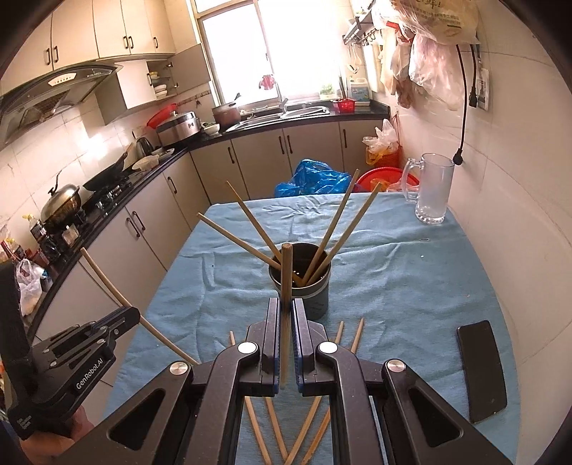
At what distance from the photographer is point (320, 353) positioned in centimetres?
7.4

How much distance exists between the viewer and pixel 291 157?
4.610 ft

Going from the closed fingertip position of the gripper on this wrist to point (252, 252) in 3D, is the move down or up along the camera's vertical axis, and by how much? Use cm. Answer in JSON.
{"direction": "up", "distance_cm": 3.0}

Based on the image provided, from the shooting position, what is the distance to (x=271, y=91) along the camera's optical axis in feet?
5.26

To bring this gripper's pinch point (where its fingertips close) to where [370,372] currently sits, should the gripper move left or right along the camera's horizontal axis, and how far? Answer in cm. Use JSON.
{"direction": "right", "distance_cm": 3.0}

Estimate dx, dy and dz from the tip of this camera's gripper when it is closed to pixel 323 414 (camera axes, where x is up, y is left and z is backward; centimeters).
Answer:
(-17.7, -5.2, -8.7)

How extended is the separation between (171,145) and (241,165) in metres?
0.59

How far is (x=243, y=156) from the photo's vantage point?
56.63 inches

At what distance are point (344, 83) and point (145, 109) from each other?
5.826ft

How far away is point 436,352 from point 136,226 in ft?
4.18

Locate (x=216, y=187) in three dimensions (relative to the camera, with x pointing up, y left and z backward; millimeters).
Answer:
(475, 525, -1648)

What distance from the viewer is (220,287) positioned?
0.41 meters

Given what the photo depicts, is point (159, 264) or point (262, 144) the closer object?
point (159, 264)

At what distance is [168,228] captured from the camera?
1.26 metres

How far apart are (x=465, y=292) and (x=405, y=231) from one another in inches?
7.52

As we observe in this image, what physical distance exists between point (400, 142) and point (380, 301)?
110.6 cm

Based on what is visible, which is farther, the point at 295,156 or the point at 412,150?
the point at 295,156

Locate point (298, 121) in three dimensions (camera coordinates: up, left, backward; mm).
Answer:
(795, -105, -1233)

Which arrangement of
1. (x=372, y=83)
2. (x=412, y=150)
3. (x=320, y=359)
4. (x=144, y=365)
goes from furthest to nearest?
(x=372, y=83) > (x=412, y=150) > (x=144, y=365) > (x=320, y=359)

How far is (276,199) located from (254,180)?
1.02m

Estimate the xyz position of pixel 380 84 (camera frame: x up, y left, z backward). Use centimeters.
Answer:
(105.3, -63.9, -103.1)

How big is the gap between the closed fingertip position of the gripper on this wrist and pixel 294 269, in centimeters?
19.5

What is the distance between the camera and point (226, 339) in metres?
0.33

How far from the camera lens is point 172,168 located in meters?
1.27

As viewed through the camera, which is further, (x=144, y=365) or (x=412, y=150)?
(x=412, y=150)

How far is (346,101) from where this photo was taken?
1.17 meters

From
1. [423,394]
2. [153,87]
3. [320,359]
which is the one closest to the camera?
[423,394]
